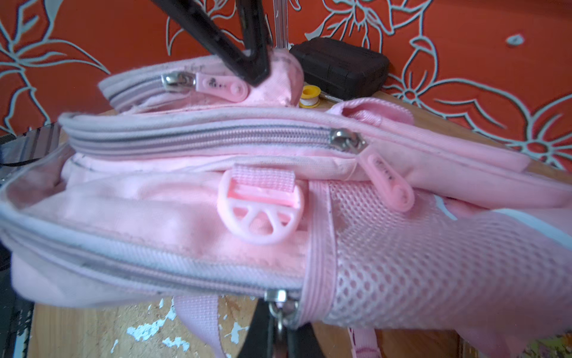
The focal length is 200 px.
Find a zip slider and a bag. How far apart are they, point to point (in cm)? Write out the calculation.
Zip slider: at (227, 87), depth ≈ 11.6 cm
Bag: at (376, 221), depth ≈ 8.2 cm
Difference across the image ≈ 9.5 cm
Depth difference = 11.6 − 8.2 = 3.4 cm
Distance = √(difference across the image² + depth difference²) = √(9.5² + 3.4²) = 10.1 cm
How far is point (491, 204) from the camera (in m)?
0.107
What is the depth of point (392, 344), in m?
0.199
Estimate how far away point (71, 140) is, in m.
0.100
